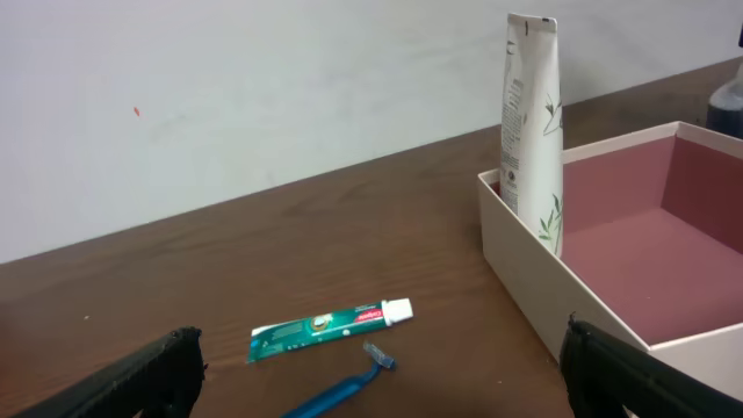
Q1. If the hand keeps moving straight where it points, how far until the fingertips are level with the toothpaste at pixel (276, 338)?
[1] 17 centimetres
[2] 6 centimetres
[3] 10 centimetres
A1. [1] 17 centimetres

Q2. Sideways adjustment for the white tube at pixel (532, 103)?
[1] 10 centimetres left
[2] 10 centimetres right
A2. [2] 10 centimetres right

Q3. Check whether the toothpaste at pixel (276, 338) lies right of the TCP.
[1] Yes
[2] No
A3. [2] No

Q4. How far off is the white tube from whoever took this picture?
[1] 24 centimetres
[2] 39 centimetres
A4. [1] 24 centimetres

